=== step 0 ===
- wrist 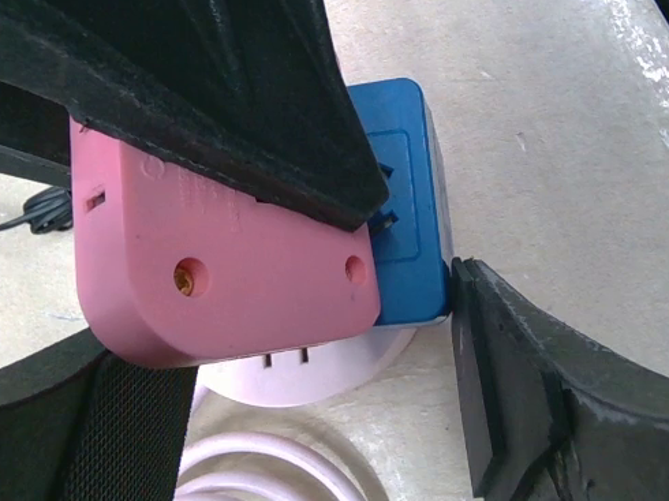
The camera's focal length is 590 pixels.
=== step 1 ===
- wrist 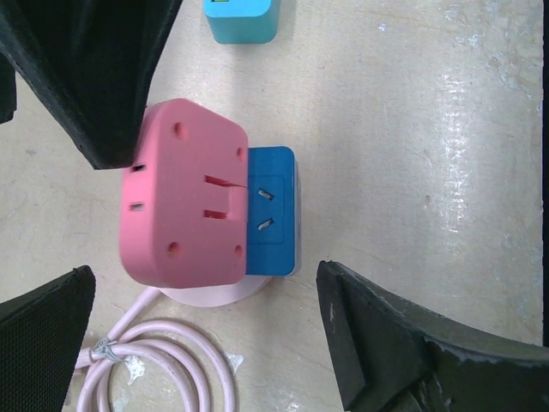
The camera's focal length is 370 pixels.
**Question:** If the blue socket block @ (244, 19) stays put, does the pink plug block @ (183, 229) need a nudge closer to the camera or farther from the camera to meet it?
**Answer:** farther

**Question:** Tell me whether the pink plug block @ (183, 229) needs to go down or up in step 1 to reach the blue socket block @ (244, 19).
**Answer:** up

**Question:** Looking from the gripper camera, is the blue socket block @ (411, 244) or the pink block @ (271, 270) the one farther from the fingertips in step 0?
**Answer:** pink block

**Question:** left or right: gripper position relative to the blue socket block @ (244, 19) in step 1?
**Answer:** left

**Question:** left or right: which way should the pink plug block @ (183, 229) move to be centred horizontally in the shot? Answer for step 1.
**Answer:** right

